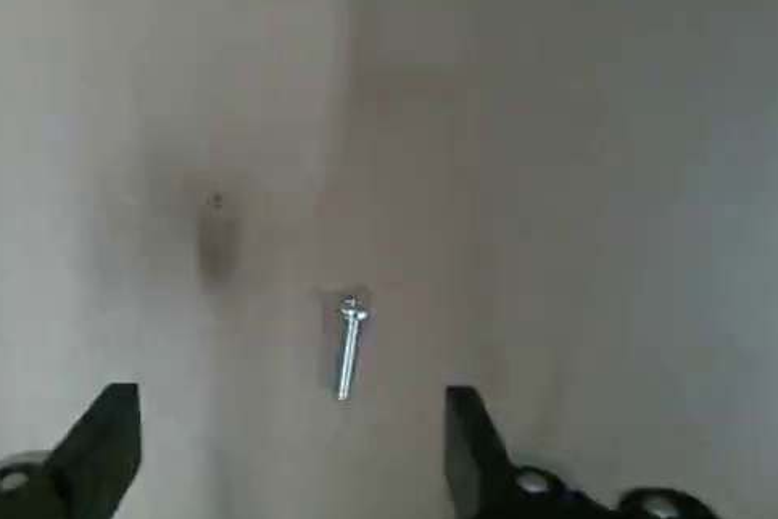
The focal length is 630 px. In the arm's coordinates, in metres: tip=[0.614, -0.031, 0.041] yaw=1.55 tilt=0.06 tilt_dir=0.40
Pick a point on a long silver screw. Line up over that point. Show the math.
Long silver screw: pixel (355, 311)
Spot straight below the gripper: (300, 338)
Gap right in the picture ≈ 0.017 m
Gap up in the picture ≈ 0.009 m
Picture right, in the arm's axes = (cos(yaw), sin(yaw)) = (cos(1.55), sin(1.55)) = (0.021, 1.000)
Picture up, in the arm's axes = (-sin(yaw), cos(yaw)) = (-1.000, 0.021)
Move = gap right × picture right + gap up × picture up = 0.017 × (0.021, 1.000) + 0.009 × (-1.000, 0.021) = (-0.009, 0.017) m
New position = tip + move = (0.614, -0.031) + (-0.009, 0.017) = (0.605, -0.014) m
Distance to move = √((-0.009)² + 0.017²) = 0.019 m
Lined up before the move (within 0.02 m)? 0.019 < 0.02, so yes
